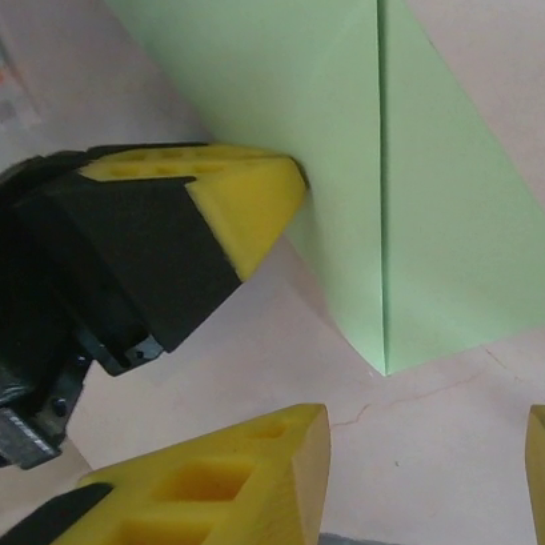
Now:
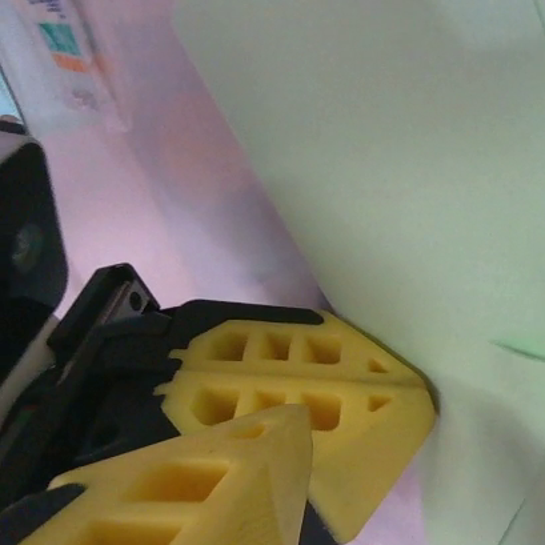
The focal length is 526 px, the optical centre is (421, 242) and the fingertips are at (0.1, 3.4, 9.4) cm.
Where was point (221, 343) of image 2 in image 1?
[123, 157]
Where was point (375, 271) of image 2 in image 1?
[239, 82]
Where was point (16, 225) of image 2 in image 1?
out of view
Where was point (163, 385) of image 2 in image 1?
[79, 169]
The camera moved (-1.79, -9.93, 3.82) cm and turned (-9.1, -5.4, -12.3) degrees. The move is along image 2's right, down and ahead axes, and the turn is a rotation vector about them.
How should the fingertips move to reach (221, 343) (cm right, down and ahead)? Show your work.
Match in image 1: (123, 157)
Lens distortion: small
Without the rotation = (123, 157) rotated by (9.1, 5.4, 12.3) degrees = (206, 17)
Disparity in y = 17 − 343 = -326 px
Pixels from centre = 17 − 242 = -225 px
Depth = (focal length × move down − pixels from centre × move ahead) / disparity = (526 × (-9.93) − (-225) × 3.82) / (-326) = (-5223.18 − (-859.5)) / (-326) = -4363.68 / (-326) = 13.4 cm
Right of the camera = (x − centre x) × depth / focal length = (221 − 421) × 13.4 / 526 = -5.1 cm
Down from the camera = (y − centre y) × depth / focal length = (343 − 242) × 13.4 / 526 = 2.6 cm
Offset = (right, down, depth) − fingertips = (-5.1, 2.6, 13.4) − (0.1, 3.4, 9.4) = (-5.2, -0.8, 4.0) cm
Between the fingers? no
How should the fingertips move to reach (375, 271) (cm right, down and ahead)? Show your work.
Match in image 1: (239, 82)
Lens distortion: small
Without the rotation = (239, 82) rotated by (9.1, 5.4, 12.3) degrees = (331, -41)
Disparity in y = -41 − 271 = -312 px
Pixels from centre = -41 − 242 = -283 px
Depth = (focal length × move down − pixels from centre × move ahead) / disparity = (526 × (-9.93) − (-283) × 3.82) / (-312) = (-5223.18 − (-1081.06)) / (-312) = -4142.12 / (-312) = 13.3 cm
Right of the camera = (x − centre x) × depth / focal length = (375 − 421) × 13.3 / 526 = -1.2 cm
Down from the camera = (y − centre y) × depth / focal length = (271 − 242) × 13.3 / 526 = 0.7 cm
Offset = (right, down, depth) − fingertips = (-1.2, 0.7, 13.3) − (0.1, 3.4, 9.4) = (-1.3, -2.7, 3.9) cm
Between the fingers? no
